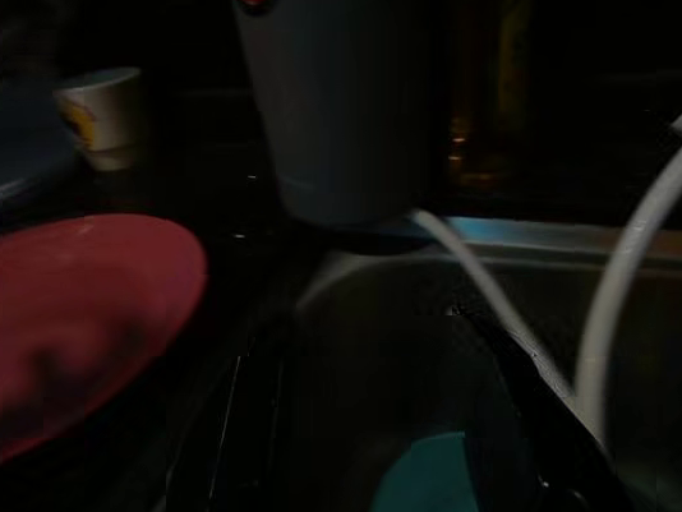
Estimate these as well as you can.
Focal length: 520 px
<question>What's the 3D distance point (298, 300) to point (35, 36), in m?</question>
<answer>Looks like 0.378m.</answer>
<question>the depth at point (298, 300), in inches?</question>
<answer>It's 13.3in away.</answer>
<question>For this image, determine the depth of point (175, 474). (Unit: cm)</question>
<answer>Around 7.1cm.</answer>
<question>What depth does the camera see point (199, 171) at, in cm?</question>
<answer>Point (199, 171) sits about 46.3cm away.</answer>
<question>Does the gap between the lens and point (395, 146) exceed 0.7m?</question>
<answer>No</answer>
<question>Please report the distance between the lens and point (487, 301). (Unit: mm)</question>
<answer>342mm or so.</answer>
